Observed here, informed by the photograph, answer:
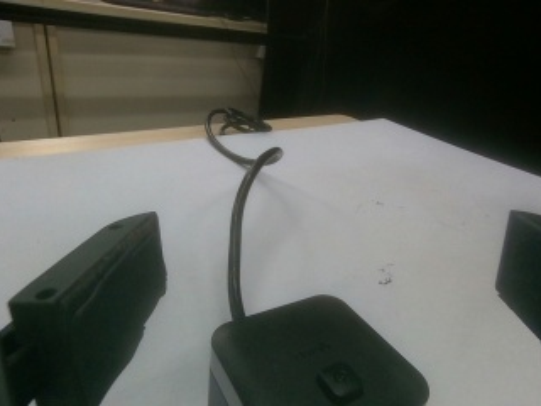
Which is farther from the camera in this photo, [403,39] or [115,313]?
[403,39]

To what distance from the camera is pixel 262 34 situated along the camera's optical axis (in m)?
1.449

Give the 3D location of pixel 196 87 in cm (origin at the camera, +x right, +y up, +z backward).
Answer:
(-33.0, 52.4, -168.3)

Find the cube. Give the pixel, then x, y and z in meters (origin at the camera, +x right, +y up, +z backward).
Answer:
(318, 359), at (0.017, -0.053, -0.124)

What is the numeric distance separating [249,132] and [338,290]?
1.075 feet

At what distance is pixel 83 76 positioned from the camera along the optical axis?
4.523 ft

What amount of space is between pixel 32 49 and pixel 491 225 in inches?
56.29

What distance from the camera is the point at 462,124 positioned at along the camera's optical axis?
91.5cm

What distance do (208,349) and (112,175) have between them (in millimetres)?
223

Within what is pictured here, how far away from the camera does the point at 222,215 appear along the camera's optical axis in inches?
12.50

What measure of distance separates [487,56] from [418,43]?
0.206m

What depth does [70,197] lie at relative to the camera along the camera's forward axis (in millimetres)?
312

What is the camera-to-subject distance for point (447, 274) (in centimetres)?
28.3

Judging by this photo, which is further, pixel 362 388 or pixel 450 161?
pixel 450 161

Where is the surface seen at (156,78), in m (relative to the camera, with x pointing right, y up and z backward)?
(-0.471, 0.516, -1.554)

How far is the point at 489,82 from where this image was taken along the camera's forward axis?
84.7cm

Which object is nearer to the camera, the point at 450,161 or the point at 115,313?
the point at 115,313

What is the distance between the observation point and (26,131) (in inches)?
52.56
